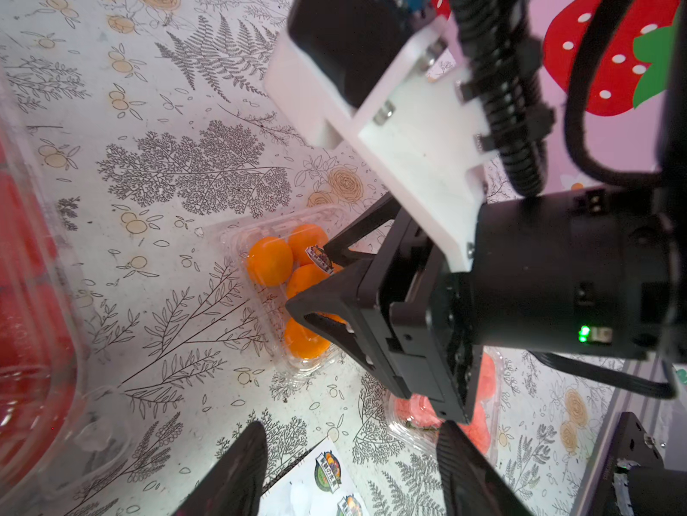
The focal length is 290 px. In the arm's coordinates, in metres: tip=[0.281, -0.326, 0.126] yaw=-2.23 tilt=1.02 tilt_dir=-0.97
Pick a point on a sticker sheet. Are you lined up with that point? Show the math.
Sticker sheet: at (311, 486)
Going straight down, the gripper lands at: (280, 428)
Error right in the picture ≈ 0.022 m
Error up in the picture ≈ -0.031 m
Picture right, in the arm's axes = (cos(yaw), sin(yaw)) = (cos(-2.23), sin(-2.23)) = (-0.612, -0.790)
Picture up, in the arm's axes = (-sin(yaw), cos(yaw)) = (0.790, -0.612)
Move = error right · picture right + error up · picture up = 0.022 · (-0.612, -0.790) + (-0.031) · (0.790, -0.612) = (-0.038, 0.002) m
Goal = tip + move = (0.281, -0.326) + (-0.038, 0.002) = (0.243, -0.324) m
Length of the move = √((-0.038)² + 0.002²) = 0.038 m
Lined up (within 0.02 m)? 0.038 ≥ 0.02, so no
